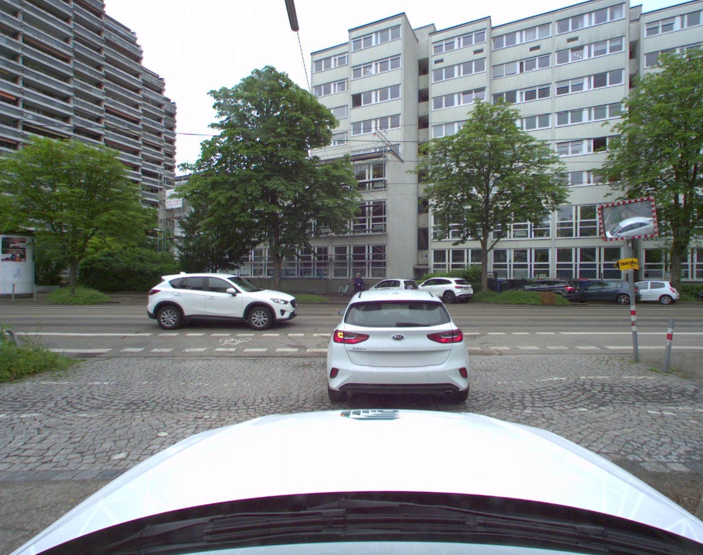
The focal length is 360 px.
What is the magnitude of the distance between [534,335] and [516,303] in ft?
38.7

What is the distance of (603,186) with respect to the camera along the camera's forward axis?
2987 centimetres

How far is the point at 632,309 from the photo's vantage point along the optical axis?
265 inches

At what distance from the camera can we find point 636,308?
260 inches

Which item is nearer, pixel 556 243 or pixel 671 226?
pixel 671 226

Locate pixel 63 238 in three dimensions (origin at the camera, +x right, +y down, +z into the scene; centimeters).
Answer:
(-1794, -241, 2308)

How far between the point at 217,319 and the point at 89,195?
1886 centimetres

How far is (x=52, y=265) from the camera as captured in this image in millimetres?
28241

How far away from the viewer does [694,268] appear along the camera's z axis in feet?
98.8

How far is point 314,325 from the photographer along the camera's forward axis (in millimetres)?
11676

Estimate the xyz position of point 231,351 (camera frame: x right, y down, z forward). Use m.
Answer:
(-2.69, 1.64, 8.24)

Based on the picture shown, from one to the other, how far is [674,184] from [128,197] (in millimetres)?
34215

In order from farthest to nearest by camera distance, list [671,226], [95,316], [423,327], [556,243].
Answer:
1. [556,243]
2. [671,226]
3. [95,316]
4. [423,327]

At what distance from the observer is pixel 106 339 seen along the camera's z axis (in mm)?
9605

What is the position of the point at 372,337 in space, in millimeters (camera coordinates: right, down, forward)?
(256, 698, 4191)

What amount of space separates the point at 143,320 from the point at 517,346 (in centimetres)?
1043

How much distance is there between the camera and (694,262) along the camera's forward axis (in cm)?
3012

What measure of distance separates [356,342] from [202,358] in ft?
15.4

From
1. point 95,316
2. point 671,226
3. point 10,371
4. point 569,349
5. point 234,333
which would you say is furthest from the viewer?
point 671,226

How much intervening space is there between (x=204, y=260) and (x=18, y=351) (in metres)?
20.9

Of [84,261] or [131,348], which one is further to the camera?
[84,261]

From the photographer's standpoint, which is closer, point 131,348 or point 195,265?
point 131,348

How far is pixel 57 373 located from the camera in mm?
6216
